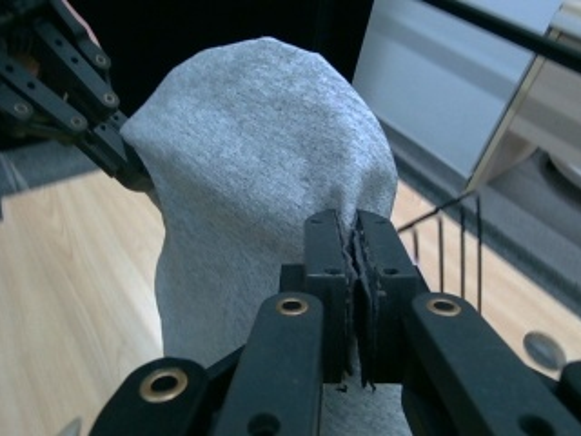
From where this photo was taken, how far away is the point at (x=561, y=175)?
Options: 300 centimetres | 176 centimetres
176 centimetres
Which sits closer to the camera, the point at (x=471, y=402) or the point at (x=289, y=215), in this frame?
Options: the point at (x=289, y=215) | the point at (x=471, y=402)
the point at (x=471, y=402)
Estimate depth: the grey cloth at (x=264, y=164).
Options: 3 centimetres | 6 centimetres | 1 centimetre | 13 centimetres
13 centimetres
Camera distance of the point at (x=202, y=33)?
Options: 81 centimetres | 143 centimetres | 448 centimetres | 253 centimetres
143 centimetres
Determine whether the point at (x=532, y=202) is positioned farther from the camera than the point at (x=20, y=378).
Options: Yes | No
Yes
From where this photo was taken, how far away is the point at (x=173, y=117)?
Options: 11 centimetres | 16 centimetres | 7 centimetres
16 centimetres
